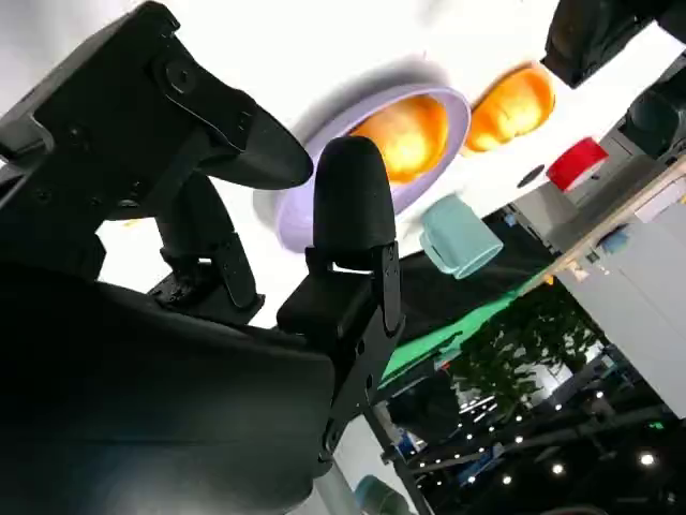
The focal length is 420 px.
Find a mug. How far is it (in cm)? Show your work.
Position in the image: (456, 240)
Edges: (427, 209), (481, 267)
Apparent size = √((481 − 427)² + (267 − 209)²) = 79 px
True size ≈ 11.2 cm
Depth = focal length × true size / apparent size = 420 × 11.2 / 79 = 59.5 cm
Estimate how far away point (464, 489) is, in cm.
456.8
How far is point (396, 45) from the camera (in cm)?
27.4
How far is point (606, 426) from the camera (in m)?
3.978
